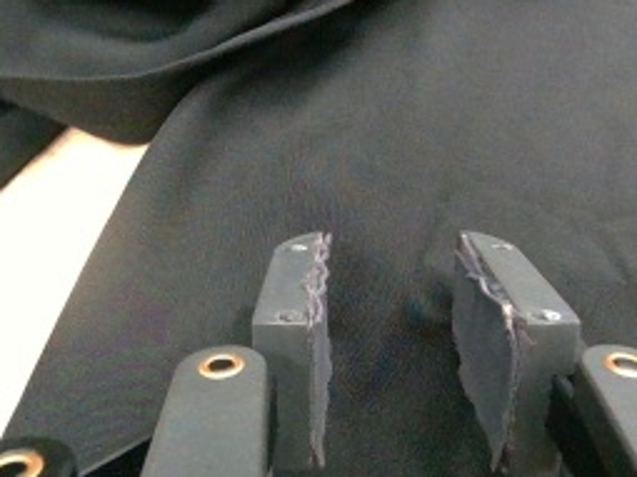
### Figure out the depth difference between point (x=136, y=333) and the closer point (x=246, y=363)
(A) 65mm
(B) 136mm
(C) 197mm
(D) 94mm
A

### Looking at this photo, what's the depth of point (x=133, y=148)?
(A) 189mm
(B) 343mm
A

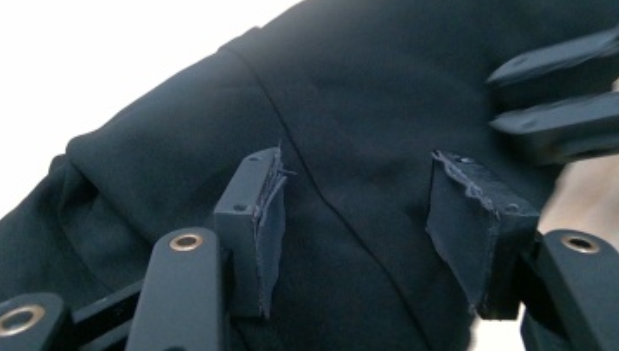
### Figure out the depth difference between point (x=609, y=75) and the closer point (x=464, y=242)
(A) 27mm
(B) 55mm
A

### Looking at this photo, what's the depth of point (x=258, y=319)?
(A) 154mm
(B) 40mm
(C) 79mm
C

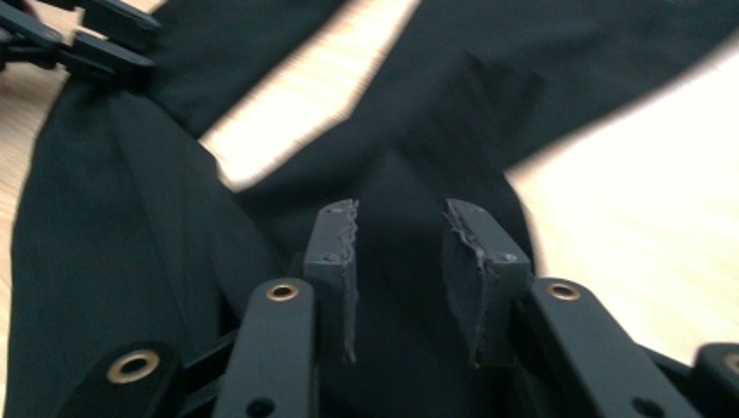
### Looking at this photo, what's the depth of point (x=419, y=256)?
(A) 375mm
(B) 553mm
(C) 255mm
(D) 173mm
D

